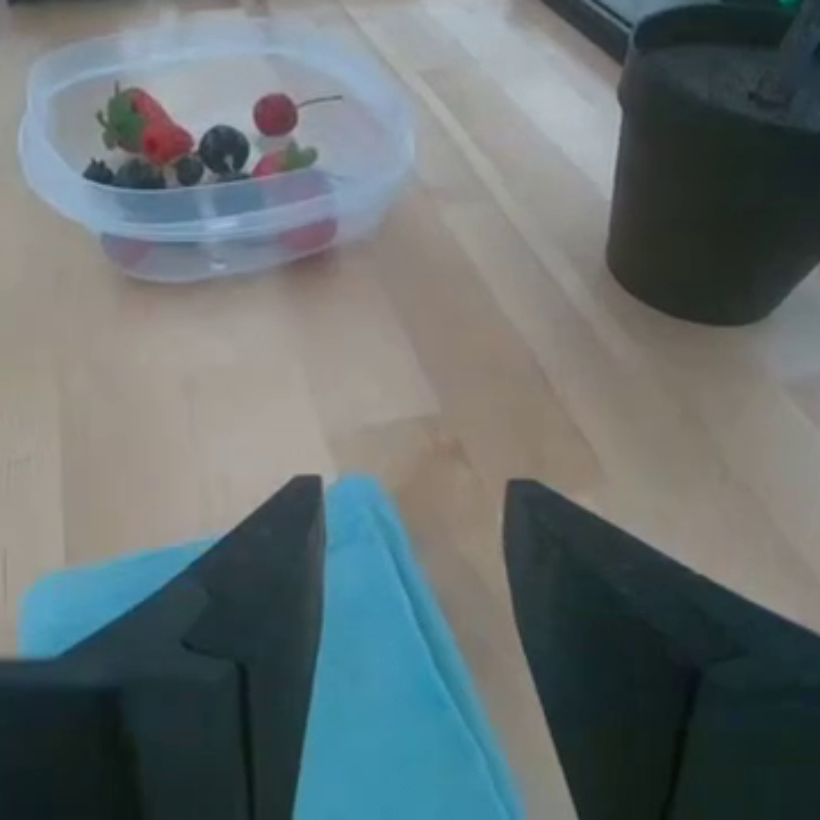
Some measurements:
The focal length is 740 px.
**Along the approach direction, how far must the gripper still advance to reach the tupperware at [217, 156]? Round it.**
29 centimetres

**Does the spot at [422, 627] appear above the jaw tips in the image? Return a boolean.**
false

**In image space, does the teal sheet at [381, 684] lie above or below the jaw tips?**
below

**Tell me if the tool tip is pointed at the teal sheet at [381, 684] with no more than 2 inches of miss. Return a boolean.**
false

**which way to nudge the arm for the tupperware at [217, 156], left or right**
left

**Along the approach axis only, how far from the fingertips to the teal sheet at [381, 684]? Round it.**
5 centimetres

